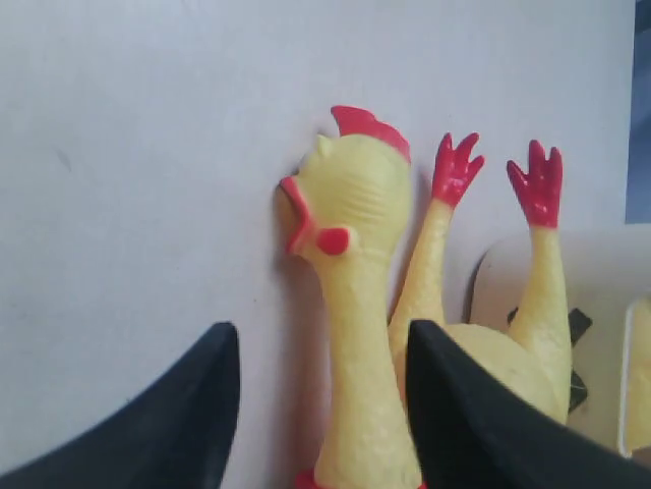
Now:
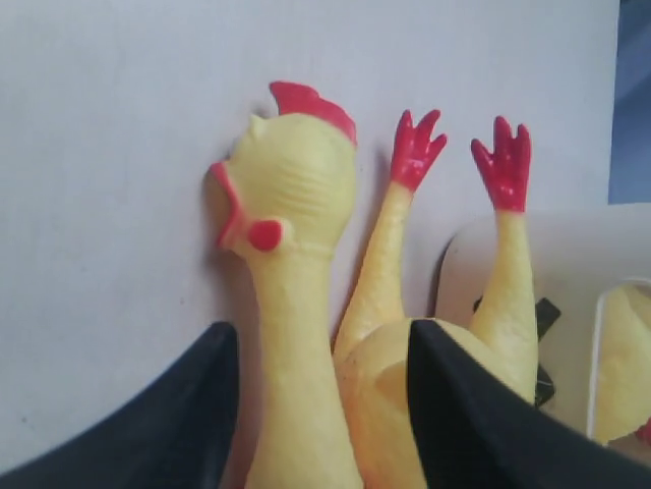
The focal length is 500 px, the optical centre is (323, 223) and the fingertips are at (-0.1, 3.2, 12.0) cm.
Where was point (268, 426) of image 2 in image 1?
[337, 410]
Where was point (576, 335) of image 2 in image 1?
[606, 344]
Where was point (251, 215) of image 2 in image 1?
[320, 223]
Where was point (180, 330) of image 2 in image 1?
[253, 325]
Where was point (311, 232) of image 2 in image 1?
[373, 239]
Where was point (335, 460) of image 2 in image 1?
[398, 443]
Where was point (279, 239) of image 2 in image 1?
[346, 245]
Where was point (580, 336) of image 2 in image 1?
[610, 344]
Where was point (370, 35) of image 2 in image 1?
[415, 65]
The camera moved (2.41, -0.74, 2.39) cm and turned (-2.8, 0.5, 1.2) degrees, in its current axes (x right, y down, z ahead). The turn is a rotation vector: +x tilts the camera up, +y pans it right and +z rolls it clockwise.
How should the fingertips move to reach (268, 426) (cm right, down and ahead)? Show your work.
In image 1: (337, 410)
Lens distortion: small
With the camera's turn undone = (337, 410) rotated by (2.8, -0.5, -1.2) degrees = (336, 382)
Shift in x = 336 − 268 = 68 px
Pixels from centre = 336 − 323 = 13 px
Depth = (focal length × move right − pixels from centre × move ahead) / shift = (500 × 2.41 − 13 × 2.39) / 68 = (1205 − 31.07) / 68 = 1173.93 / 68 = 17.3 cm
Right of the camera = (x − centre x) × depth / focal length = (268 − 323) × 17.3 / 500 = -1.9 cm
Down from the camera = (y − centre y) × depth / focal length = (426 − 223) × 17.3 / 500 = 7.0 cm
From the fingertips = (right, down, depth) − fingertips = (-1.9, 7.0, 17.3) − (-0.1, 3.2, 12.0) = (-1.8, 3.8, 5.3) cm
Is that point where the fingertips would close? no
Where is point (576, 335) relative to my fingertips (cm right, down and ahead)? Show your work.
In image 1: (606, 344)
Lens distortion: small
With the camera's turn undone = (606, 344) rotated by (2.8, -0.5, -1.2) degrees = (600, 312)
Shift in x = 600 − 576 = 24 px
Pixels from centre = 600 − 323 = 277 px
Depth = (focal length × move right − pixels from centre × move ahead) / shift = (500 × 2.41 − 277 × 2.39) / 24 = (1205 − 662.03) / 24 = 542.97 / 24 = 22.6 cm
Right of the camera = (x − centre x) × depth / focal length = (576 − 323) × 22.6 / 500 = 11.4 cm
Down from the camera = (y − centre y) × depth / focal length = (335 − 223) × 22.6 / 500 = 5.1 cm
From the fingertips = (right, down, depth) − fingertips = (11.4, 5.1, 22.6) − (-0.1, 3.2, 12.0) = (11.5, 1.9, 10.6) cm
Is that point where the fingertips would close? no
